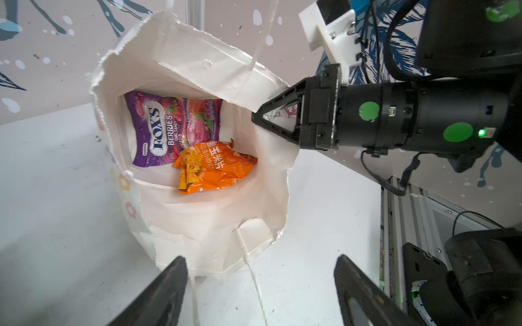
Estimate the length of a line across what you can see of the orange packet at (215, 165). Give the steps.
True size ~ 8.7 cm
Edges: (210, 141), (221, 189)
Apparent size = sqrt((221 - 210)**2 + (189 - 141)**2) = 49 px
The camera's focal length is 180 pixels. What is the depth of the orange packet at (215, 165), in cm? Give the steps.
Depth = focal length * true size / apparent size = 180 * 8.7 / 49 = 32.0 cm
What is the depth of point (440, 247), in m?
0.37
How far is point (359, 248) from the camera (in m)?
0.33
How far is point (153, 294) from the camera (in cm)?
6.8
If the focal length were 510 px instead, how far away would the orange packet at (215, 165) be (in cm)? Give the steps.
Depth = focal length * true size / apparent size = 510 * 8.7 / 49 = 90.6 cm
